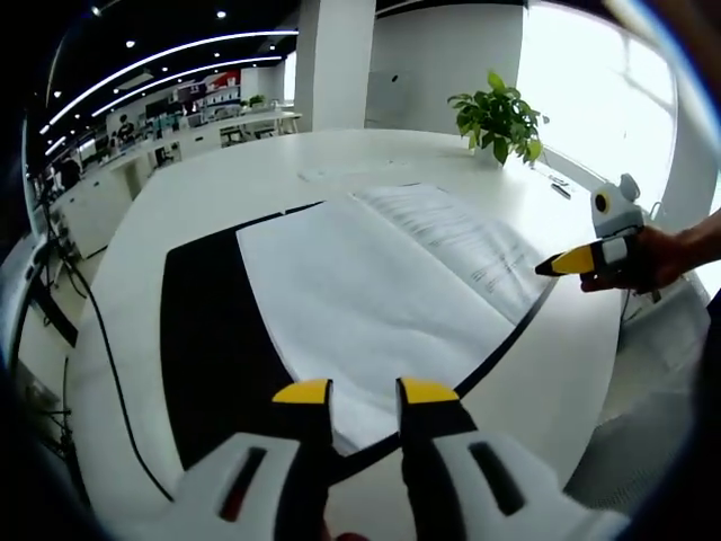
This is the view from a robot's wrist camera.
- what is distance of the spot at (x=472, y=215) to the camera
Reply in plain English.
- The camera is 0.354 m from the spot at (x=472, y=215).
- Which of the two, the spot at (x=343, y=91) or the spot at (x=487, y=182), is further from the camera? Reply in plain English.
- The spot at (x=343, y=91).
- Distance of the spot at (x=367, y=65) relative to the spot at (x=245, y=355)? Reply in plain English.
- Around 3.212 m.
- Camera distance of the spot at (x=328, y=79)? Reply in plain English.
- Roughly 2.021 m.
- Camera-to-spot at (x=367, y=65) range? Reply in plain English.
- 2.097 m, roughly.
